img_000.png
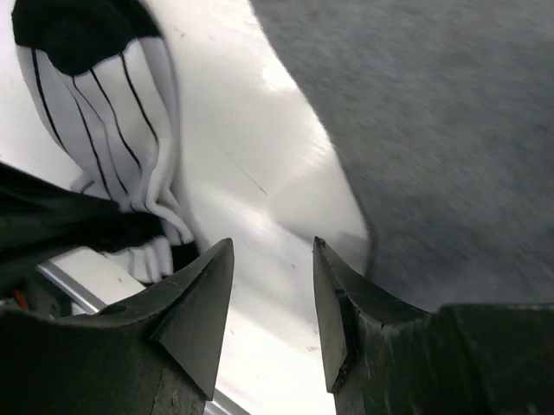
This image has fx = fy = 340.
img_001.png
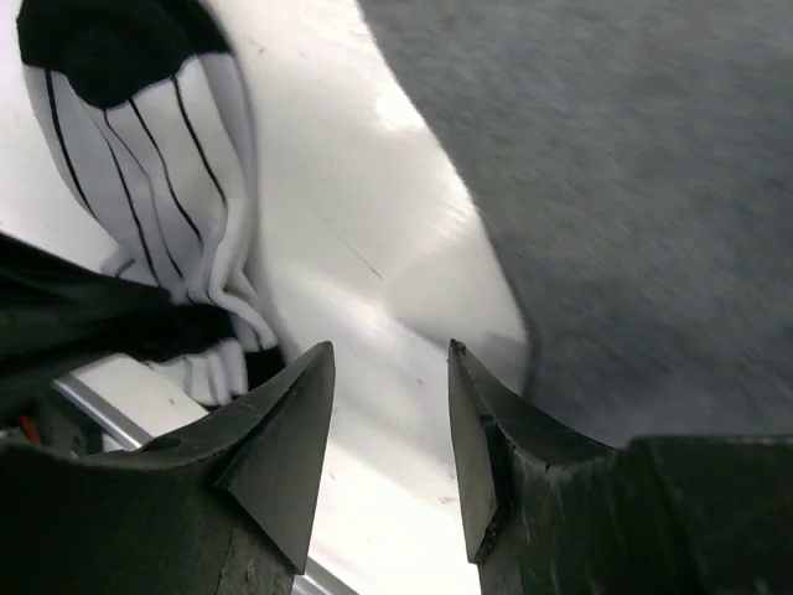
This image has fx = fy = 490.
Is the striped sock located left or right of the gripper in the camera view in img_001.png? left
